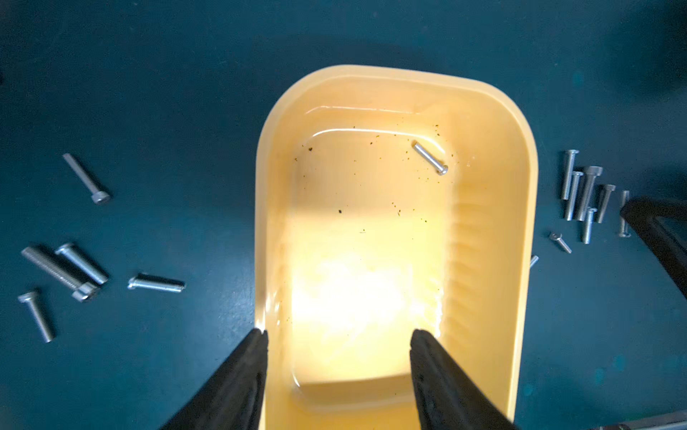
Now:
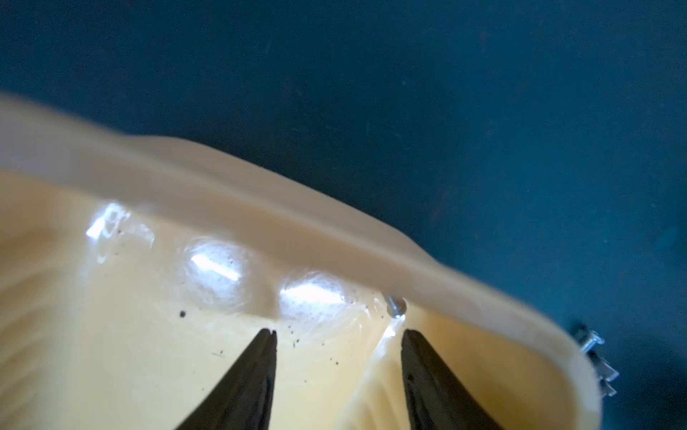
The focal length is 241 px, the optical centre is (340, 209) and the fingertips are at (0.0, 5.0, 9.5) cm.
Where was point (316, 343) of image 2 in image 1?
[409, 210]
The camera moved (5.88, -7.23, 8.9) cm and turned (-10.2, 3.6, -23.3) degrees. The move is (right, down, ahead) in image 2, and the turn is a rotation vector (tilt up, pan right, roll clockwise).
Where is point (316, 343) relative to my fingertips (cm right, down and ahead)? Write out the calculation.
In image 1: (409, 210)
Lens distortion: small
Without the rotation = (409, 210) rotated by (10.2, -3.6, 23.3) degrees = (396, 192)
Shift in y = 192 - 343 = -151 px
Pixels from centre = 192 - 209 = -17 px
Depth = (focal length × move down - pixels from centre × move ahead) / shift = (241 × (-7.23) - (-17) × 8.9) / (-151) = (-1742.43 - (-151.3)) / (-151) = -1591.13 / (-151) = 10.5 cm
Right of the camera ≈ -1.1 cm
Down from the camera ≈ 5.5 cm
From the fingertips = (right, down, depth) - fingertips = (-1.1, 5.5, 10.5) - (0.0, 5.0, 9.5) = (-1.1, 0.5, 1.0) cm
Is that point where the fingertips would close? maybe
